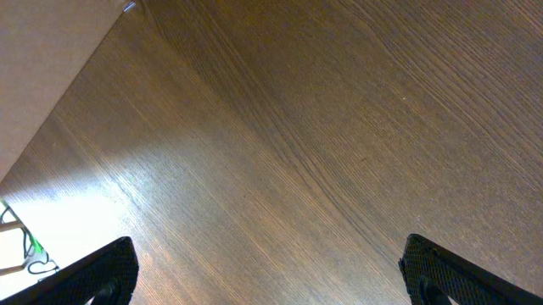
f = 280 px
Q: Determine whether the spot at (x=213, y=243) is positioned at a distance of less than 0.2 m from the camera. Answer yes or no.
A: no
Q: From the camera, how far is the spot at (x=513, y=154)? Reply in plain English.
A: Its depth is about 0.285 m.
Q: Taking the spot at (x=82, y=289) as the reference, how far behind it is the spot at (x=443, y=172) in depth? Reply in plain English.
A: 0.232 m behind.
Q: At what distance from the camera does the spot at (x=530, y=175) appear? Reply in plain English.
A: I'd say 0.284 m.
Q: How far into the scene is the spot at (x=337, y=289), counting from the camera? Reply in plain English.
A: 0.337 m from the camera.
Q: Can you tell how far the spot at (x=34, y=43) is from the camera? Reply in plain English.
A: The camera is 0.315 m from the spot at (x=34, y=43).
